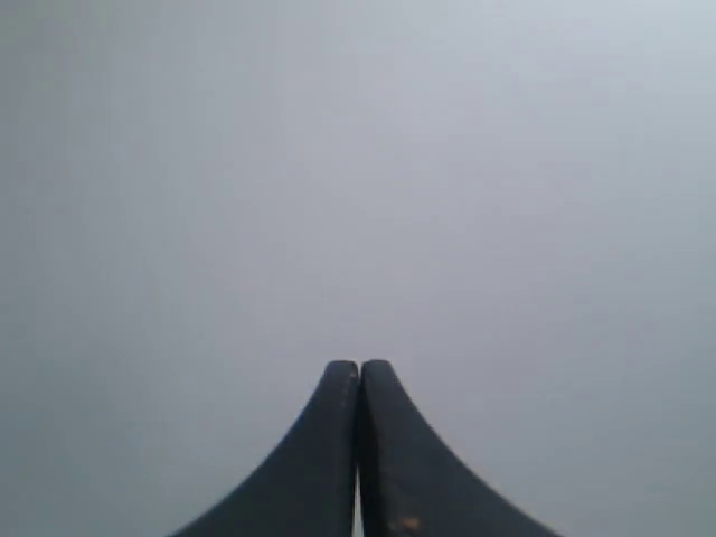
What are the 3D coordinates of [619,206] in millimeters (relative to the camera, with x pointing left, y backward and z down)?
(-222, -469, -34)

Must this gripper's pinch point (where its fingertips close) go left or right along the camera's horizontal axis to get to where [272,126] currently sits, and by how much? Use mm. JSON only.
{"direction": "left", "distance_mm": 75}

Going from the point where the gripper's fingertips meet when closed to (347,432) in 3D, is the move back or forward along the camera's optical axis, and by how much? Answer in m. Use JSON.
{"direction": "back", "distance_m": 0.031}

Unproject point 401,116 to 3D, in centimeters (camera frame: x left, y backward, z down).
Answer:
(-3.8, -47.5, -11.2)

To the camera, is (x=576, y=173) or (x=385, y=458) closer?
(x=385, y=458)

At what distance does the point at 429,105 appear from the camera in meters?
0.47

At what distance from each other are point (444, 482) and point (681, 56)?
1.670 ft

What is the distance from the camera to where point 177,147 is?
48.2cm

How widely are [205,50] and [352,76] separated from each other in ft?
0.43

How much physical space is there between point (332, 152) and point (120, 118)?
0.615ft

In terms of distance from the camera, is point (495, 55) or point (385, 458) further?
point (495, 55)

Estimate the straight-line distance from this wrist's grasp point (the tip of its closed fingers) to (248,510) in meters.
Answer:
0.06

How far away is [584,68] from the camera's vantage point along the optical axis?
469 mm

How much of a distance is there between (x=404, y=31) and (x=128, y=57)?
0.24m

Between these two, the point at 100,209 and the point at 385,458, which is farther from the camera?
the point at 100,209

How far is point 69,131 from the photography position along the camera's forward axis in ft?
1.59

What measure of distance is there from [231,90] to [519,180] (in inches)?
10.25

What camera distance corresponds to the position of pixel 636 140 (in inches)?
18.41

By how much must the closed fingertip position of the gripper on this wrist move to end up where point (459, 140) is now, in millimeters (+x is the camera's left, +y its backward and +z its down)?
(-87, -354, -125)

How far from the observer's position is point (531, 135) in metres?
0.47

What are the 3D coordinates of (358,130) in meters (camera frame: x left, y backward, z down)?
(-0.002, -0.476, -0.101)

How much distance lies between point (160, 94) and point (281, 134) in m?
0.11

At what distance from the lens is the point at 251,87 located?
479mm

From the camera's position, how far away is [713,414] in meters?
0.47

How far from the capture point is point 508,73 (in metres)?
0.47
